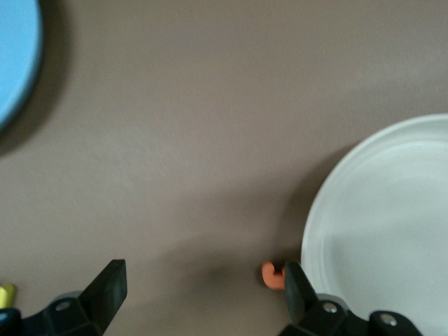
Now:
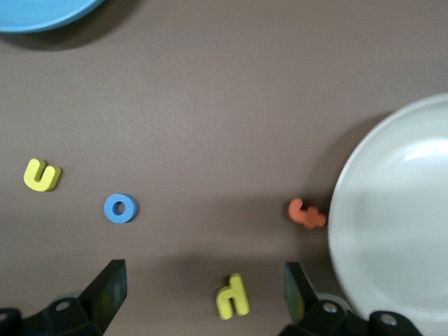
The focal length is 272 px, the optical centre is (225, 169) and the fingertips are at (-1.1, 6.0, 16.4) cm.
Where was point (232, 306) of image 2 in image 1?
out of view
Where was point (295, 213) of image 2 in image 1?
[269, 278]
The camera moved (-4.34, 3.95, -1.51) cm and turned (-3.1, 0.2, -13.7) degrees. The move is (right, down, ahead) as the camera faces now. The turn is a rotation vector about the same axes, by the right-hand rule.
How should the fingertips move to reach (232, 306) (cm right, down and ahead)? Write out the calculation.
In image 1: out of view, so can't triangulate
Depth by eye ~ 23.1 cm
Right of the camera ~ 0.6 cm
Down from the camera ~ 11.8 cm
From the fingertips = (right, down, depth) - fingertips = (0.6, 11.8, 23.1) - (-1.1, 6.0, 16.4) = (1.7, 5.8, 6.7) cm
Is that point where the fingertips would close? no
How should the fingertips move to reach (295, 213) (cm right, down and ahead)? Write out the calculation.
In image 1: (269, 278)
Lens distortion: small
With the camera's turn undone = (269, 278) rotated by (3.1, -0.2, 13.7) degrees = (242, 268)
Parallax in y = 268 - 213 = 55 px
Pixels from centre = 268 - 169 = 99 px
Depth = (focal length * move down - pixels from centre * move ahead) / parallax = (272 * 3.95 - 99 * (-1.51)) / 55 = (1074.4 - (-149.49)) / 55 = 1223.89 / 55 = 22.3 cm
Right of the camera = (x - centre x) * depth / focal length = (295 - 225) * 22.3 / 272 = 5.7 cm
Down from the camera = (y - centre y) * depth / focal length = (213 - 169) * 22.3 / 272 = 3.6 cm
From the fingertips = (right, down, depth) - fingertips = (5.7, 3.6, 22.3) - (-1.1, 6.0, 16.4) = (6.8, -2.4, 5.9) cm
Is that point where the fingertips would close? no
